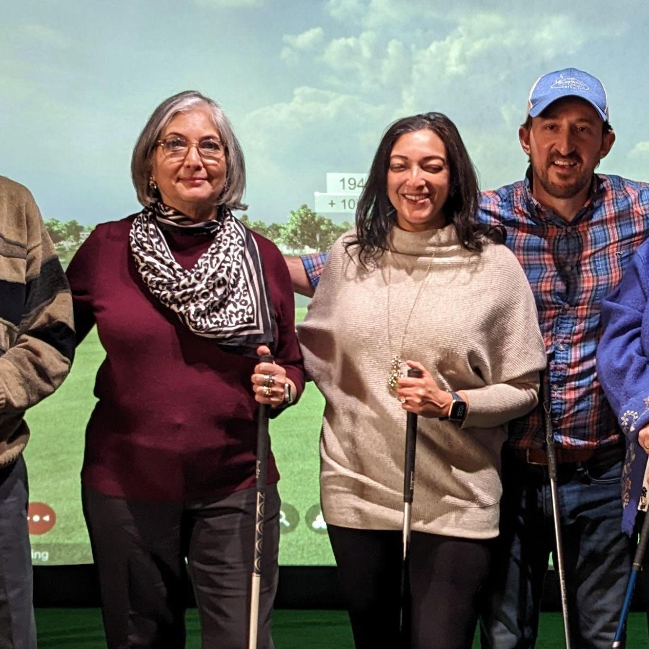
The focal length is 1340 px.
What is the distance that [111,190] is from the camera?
5787 mm

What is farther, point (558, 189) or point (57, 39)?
point (57, 39)

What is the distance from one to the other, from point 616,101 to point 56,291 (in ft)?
11.1

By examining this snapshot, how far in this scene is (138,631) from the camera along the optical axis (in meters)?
2.68

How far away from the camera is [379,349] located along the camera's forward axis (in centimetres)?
267

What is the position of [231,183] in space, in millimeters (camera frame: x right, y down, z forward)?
(-182, -277, 2723)

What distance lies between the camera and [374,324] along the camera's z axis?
8.78ft

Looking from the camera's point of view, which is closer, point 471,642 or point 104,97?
point 471,642

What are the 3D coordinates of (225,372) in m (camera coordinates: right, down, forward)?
(-0.19, 0.10, 2.67)

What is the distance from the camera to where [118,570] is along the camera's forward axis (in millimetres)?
2656

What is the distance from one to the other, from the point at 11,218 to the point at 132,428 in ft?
1.59

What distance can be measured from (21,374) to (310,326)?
57 centimetres

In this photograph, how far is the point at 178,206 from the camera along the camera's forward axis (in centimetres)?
269

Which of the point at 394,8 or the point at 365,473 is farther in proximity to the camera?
the point at 394,8

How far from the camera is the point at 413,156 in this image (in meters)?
2.66

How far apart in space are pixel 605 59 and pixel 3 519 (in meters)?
3.65

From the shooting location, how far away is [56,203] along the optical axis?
228 inches

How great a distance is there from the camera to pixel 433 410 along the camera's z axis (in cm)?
254

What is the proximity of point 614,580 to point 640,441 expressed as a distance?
493 mm

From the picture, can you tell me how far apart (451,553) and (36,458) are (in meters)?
3.50

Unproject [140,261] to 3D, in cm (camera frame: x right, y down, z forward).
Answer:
(-35, -12, 264)
